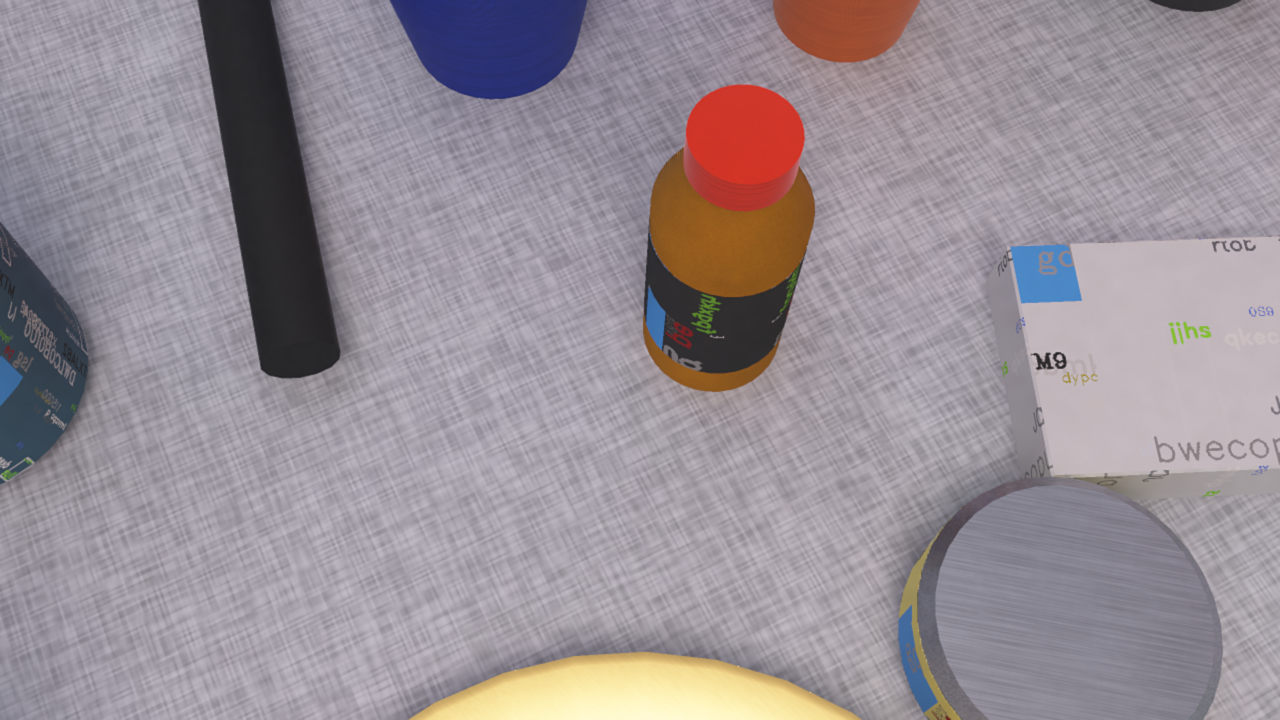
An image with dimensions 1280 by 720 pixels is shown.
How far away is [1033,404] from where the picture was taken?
402 millimetres

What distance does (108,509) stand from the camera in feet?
1.326

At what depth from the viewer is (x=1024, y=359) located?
40.8 centimetres

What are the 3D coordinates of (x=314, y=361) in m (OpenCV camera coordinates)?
(-0.103, 0.000, 0.415)

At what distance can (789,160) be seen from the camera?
328mm

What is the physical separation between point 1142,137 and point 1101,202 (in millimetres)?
33

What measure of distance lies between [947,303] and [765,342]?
0.077 m

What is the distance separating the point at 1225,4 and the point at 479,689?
369mm

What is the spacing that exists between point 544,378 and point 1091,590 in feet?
0.583

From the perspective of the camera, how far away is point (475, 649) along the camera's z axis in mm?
389

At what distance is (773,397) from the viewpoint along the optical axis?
0.425 m

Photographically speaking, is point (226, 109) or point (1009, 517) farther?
point (226, 109)

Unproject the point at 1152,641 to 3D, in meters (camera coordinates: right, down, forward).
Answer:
(0.141, 0.077, 0.360)

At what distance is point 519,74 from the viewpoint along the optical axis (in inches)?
17.90

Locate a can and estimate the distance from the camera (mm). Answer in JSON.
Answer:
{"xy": [1059, 611], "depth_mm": 363}

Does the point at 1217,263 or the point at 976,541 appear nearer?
the point at 976,541

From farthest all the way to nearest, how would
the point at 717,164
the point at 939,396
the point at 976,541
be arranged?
the point at 939,396 → the point at 976,541 → the point at 717,164

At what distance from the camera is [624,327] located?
0.434m
